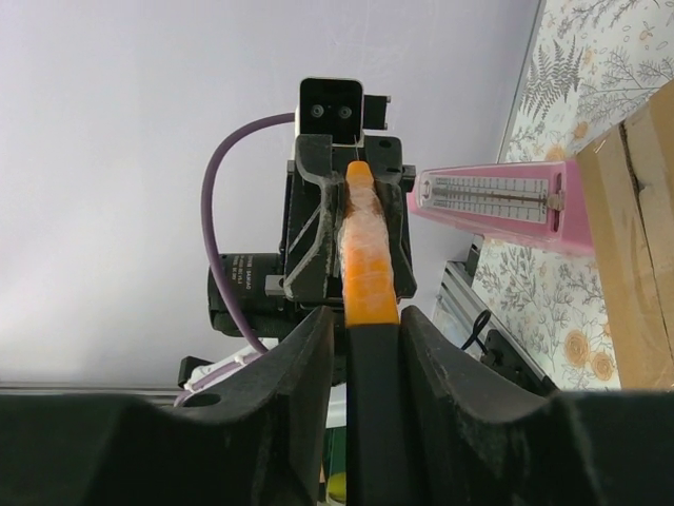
<question>What's the camera depth reading for the point at (92,212)? A rough figure will do.</question>
<answer>Approx. 73 centimeters.</answer>
<question>The point at (78,73) to the point at (8,199), how far? A rough figure will do.</question>
<answer>Approx. 22 centimeters.</answer>
<question>Identify whichever of the point at (50,59) and the point at (514,380) lies farther from the camera.</question>
<answer>The point at (50,59).</answer>
